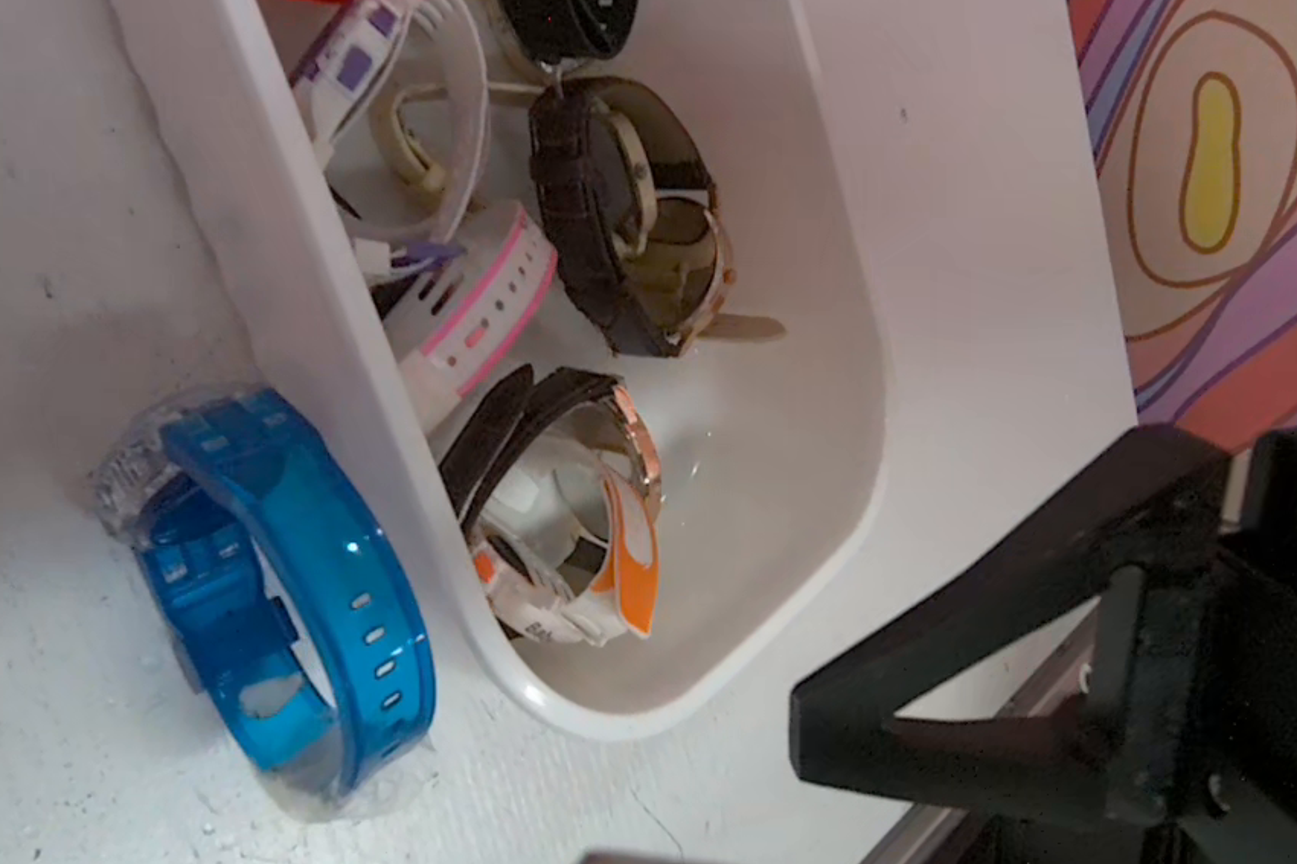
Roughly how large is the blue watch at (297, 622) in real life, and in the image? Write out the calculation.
Physical span ≈ 6.9 cm
Edges: (190, 408), (371, 771)
Span in the image = √((371 - 190)² + (771 - 408)²) = 406 px
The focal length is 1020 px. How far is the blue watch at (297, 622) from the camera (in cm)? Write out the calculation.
Depth = focal length · physical span / span in the image = 1020 · 6.9 / 406 = 17.3 cm
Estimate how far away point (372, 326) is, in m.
0.19
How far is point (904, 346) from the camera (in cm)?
42.8
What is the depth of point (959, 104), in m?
0.48
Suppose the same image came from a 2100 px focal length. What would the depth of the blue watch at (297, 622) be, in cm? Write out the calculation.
Depth = focal length · physical span / span in the image = 2100 · 6.9 / 406 = 35.7 cm
